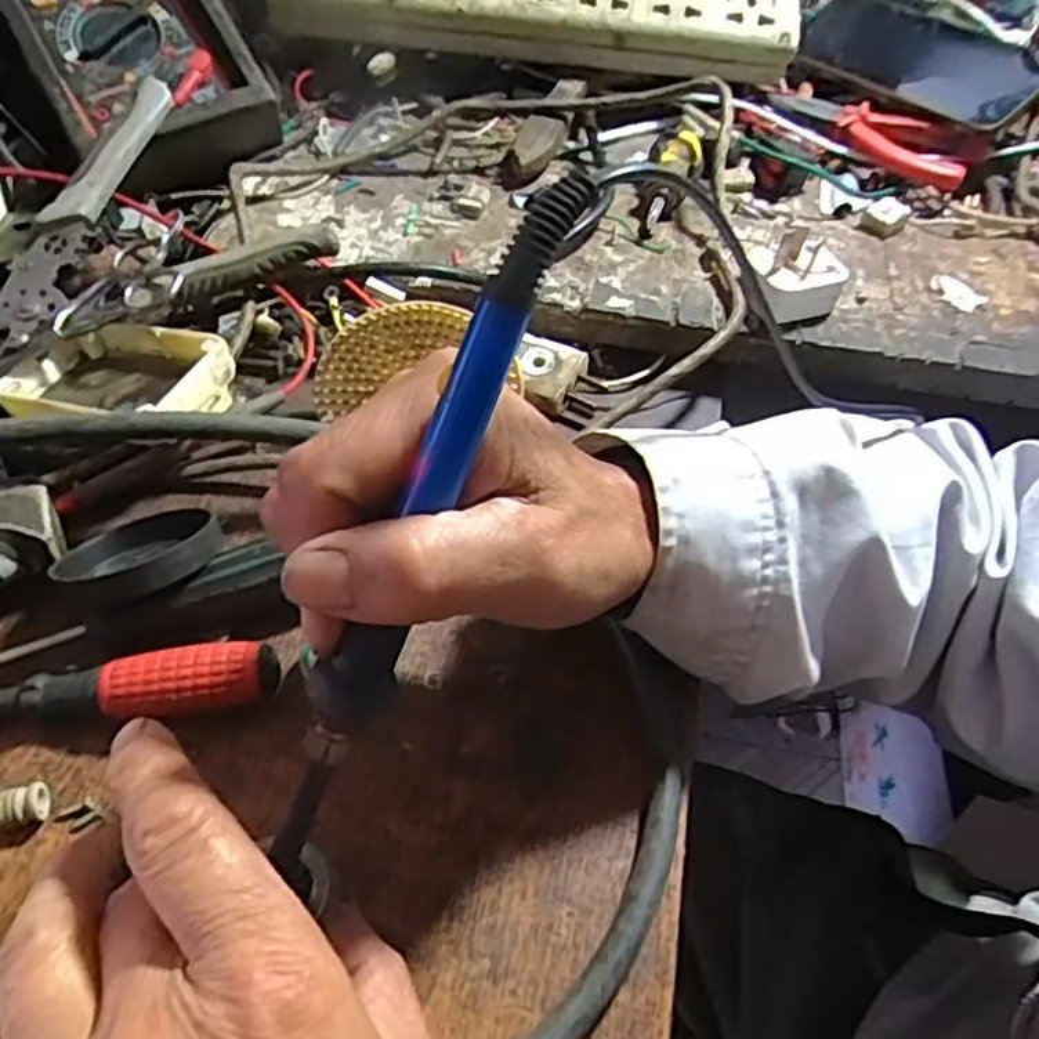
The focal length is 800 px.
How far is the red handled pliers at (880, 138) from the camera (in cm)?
53.0
